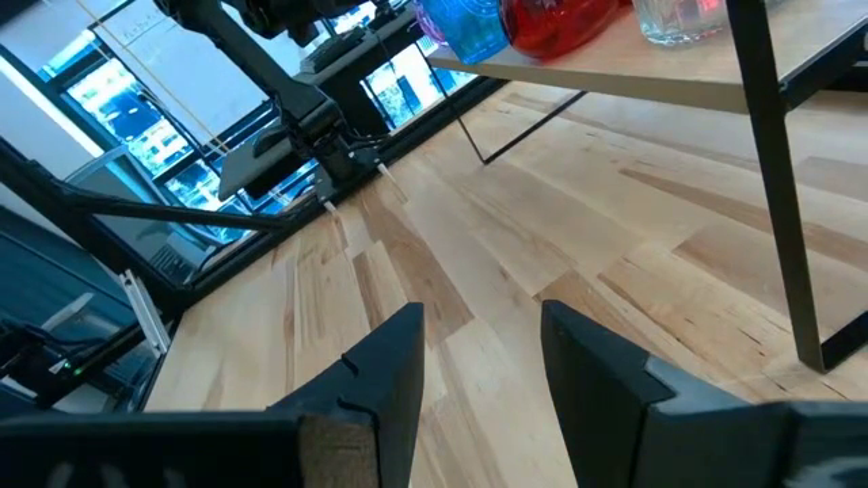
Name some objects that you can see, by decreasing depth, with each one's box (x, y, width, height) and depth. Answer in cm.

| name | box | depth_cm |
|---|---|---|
| clear glass | [68, 58, 125, 117] | 279.0 |
| blue glass | [422, 0, 85, 64] | 33.0 |

